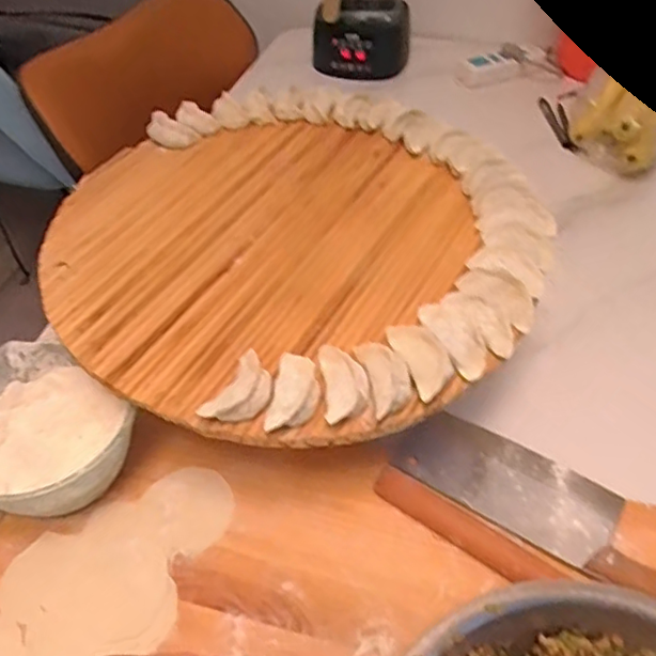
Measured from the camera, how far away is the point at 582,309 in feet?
2.364

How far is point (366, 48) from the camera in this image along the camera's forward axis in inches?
41.40

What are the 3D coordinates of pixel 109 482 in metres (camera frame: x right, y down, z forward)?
(-0.187, 0.132, 0.539)

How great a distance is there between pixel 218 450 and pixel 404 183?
330mm

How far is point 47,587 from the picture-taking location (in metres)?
0.499

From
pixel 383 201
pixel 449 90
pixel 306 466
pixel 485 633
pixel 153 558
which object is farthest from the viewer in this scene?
pixel 449 90

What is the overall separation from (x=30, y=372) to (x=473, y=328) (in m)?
0.396

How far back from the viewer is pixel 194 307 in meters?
0.540

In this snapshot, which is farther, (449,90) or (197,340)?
(449,90)

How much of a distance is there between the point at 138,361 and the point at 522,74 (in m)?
0.868

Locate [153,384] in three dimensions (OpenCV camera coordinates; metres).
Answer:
(-0.135, 0.043, 0.485)

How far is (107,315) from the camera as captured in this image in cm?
53.2

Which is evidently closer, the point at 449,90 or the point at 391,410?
the point at 391,410

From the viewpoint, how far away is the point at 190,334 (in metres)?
0.520

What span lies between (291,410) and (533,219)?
0.301 m

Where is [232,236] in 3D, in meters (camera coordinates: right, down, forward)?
(-0.091, -0.087, 0.598)

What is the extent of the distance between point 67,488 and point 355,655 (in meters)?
0.251

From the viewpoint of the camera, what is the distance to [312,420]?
0.462 meters

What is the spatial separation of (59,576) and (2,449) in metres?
0.125

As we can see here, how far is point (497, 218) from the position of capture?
1.895 ft

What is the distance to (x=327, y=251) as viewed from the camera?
0.580 m

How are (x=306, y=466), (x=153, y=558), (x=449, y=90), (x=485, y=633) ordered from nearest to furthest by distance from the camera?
(x=485, y=633)
(x=153, y=558)
(x=306, y=466)
(x=449, y=90)

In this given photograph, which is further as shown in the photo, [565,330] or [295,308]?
[565,330]
